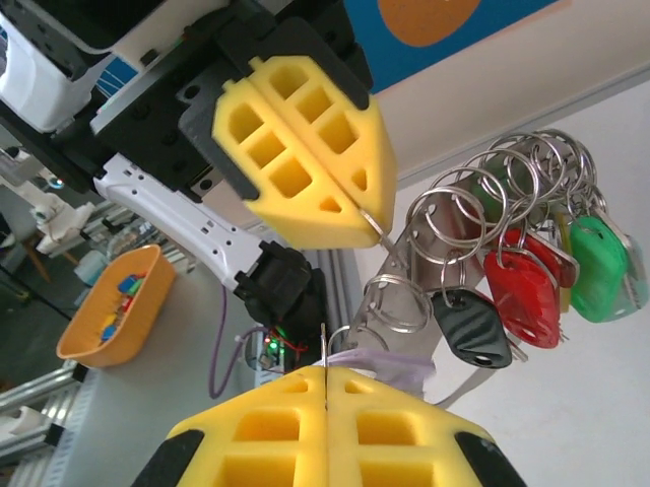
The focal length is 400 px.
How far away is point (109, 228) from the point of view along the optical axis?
118.5cm

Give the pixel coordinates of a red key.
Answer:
[523,294]

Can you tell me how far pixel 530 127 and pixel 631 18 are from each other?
8.38 inches

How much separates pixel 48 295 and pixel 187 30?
369.8 centimetres

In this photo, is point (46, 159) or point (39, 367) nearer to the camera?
point (46, 159)

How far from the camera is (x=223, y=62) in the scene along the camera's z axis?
133 millimetres

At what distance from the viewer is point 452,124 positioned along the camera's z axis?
0.718 meters

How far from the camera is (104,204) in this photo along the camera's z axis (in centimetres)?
125.5

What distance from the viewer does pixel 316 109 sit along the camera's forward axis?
12.4 cm

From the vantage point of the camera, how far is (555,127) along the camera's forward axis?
0.607 metres

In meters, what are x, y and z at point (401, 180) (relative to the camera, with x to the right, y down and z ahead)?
(0.140, -0.113, 0.709)

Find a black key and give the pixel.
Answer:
(472,327)

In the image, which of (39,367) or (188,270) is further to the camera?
(39,367)

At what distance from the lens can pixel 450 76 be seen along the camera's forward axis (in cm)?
65.7

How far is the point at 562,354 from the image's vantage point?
38.7 centimetres

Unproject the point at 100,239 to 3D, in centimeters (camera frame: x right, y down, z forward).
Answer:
(-68.1, -1.1, 121.1)

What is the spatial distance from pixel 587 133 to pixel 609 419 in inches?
15.99

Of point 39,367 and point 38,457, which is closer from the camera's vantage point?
point 38,457

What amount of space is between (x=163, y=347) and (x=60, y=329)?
2.506 m

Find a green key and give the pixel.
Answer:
[599,266]
